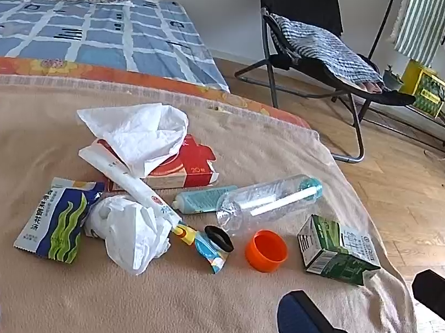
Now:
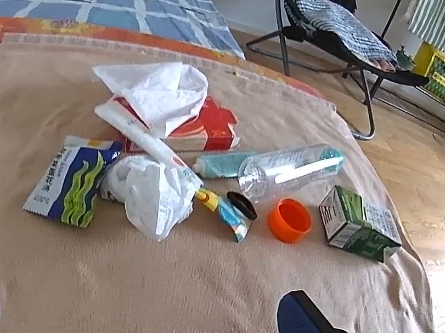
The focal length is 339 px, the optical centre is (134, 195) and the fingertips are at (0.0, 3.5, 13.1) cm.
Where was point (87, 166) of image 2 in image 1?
[72, 206]
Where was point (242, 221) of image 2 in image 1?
[218, 254]
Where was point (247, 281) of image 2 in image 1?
[224, 310]
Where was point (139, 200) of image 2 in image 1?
[117, 239]
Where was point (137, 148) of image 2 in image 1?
[119, 188]
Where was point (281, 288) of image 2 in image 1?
[257, 316]
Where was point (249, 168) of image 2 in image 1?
[226, 203]
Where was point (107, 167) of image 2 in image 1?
[90, 207]
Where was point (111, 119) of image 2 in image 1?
[94, 161]
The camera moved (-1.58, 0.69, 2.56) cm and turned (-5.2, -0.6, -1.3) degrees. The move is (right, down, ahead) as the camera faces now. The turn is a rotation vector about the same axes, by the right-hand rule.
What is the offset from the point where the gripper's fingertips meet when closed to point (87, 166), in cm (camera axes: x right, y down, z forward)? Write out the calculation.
Match in image 1: (72, 206)
Lens distortion: too large to triangulate
Depth: about 31.8 cm
Right of the camera = (x - centre x) * depth / focal length = (87 - 134) * 31.8 / 339 = -4.4 cm
Down from the camera = (y - centre y) * depth / focal length = (166 - 195) * 31.8 / 339 = -2.7 cm
Offset = (right, down, depth) - fingertips = (-4.4, -2.7, 31.8) - (0.0, 3.5, 13.1) = (-4.4, -6.2, 18.7) cm
If I closed now, would that point be between the fingertips? no
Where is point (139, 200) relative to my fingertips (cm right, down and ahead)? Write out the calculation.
Match in image 1: (117, 239)
Lens distortion: small
With the camera's turn undone = (117, 239) rotated by (5.2, 0.6, 1.3) degrees = (120, 208)
Parallax in x = 120 - 139 = -19 px
Pixels from centre = 120 - 134 = -14 px
Depth = (focal length * move right - pixels from centre * move ahead) / parallax = (339 * (-1.58) - (-14) * 2.56) / (-19) = (-535.62 - (-35.84)) / (-19) = -499.78 / (-19) = 26.3 cm
Right of the camera = (x - centre x) * depth / focal length = (139 - 134) * 26.3 / 339 = 0.4 cm
Down from the camera = (y - centre y) * depth / focal length = (200 - 195) * 26.3 / 339 = 0.4 cm
Offset = (right, down, depth) - fingertips = (0.4, 0.4, 26.3) - (0.0, 3.5, 13.1) = (0.4, -3.1, 13.2) cm
If I closed now, would that point be between the fingertips? no
